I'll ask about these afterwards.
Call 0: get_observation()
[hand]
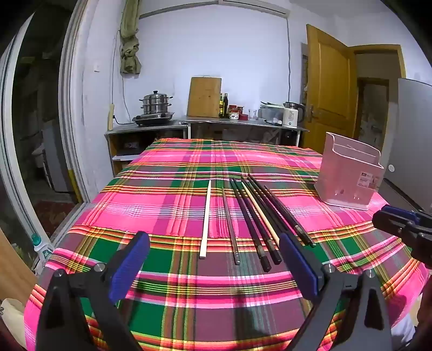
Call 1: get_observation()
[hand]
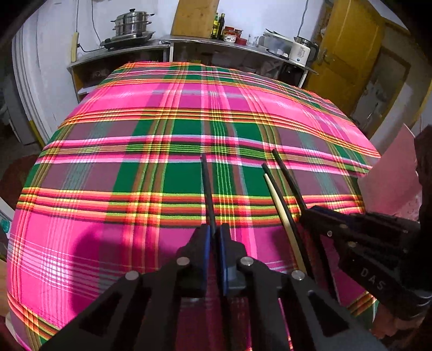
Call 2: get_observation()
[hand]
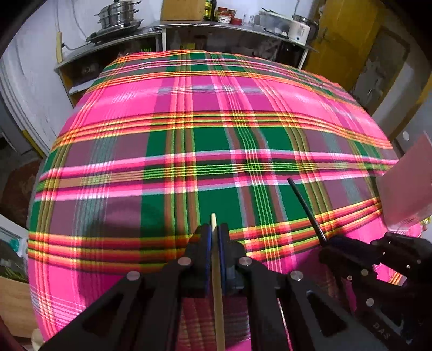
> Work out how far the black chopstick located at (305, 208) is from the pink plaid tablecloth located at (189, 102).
Between the black chopstick located at (305, 208) and the pink plaid tablecloth located at (189, 102), the distance is 18.3 centimeters.
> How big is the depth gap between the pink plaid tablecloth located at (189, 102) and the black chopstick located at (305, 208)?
With the black chopstick located at (305, 208) set to zero depth, the pink plaid tablecloth located at (189, 102) sits at 5.1 centimeters.
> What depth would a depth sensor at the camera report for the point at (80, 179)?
The point at (80, 179) lies at roughly 13.0 centimeters from the camera.
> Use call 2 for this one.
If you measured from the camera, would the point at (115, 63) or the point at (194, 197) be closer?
Of the point at (115, 63) and the point at (194, 197), the one in front from the camera's view is the point at (194, 197).
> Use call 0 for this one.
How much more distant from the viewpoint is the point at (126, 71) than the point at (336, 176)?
The camera's distance to the point at (126, 71) is greater than its distance to the point at (336, 176) by 97.1 centimeters.
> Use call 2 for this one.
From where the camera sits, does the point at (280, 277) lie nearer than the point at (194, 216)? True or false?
true
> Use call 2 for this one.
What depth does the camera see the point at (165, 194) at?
The z-distance from the camera to the point at (165, 194) is 13.5 centimeters.
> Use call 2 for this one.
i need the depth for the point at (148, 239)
The point at (148, 239) appears at a camera distance of 11.6 centimeters.
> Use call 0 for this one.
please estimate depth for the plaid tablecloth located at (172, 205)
The picture puts the plaid tablecloth located at (172, 205) at a depth of 27.6 centimeters.
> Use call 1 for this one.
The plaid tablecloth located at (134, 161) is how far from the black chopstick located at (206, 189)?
The vector from the black chopstick located at (206, 189) to the plaid tablecloth located at (134, 161) has a length of 7.7 centimeters.
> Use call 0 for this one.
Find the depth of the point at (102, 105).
The camera sees the point at (102, 105) at a depth of 101.1 centimeters.
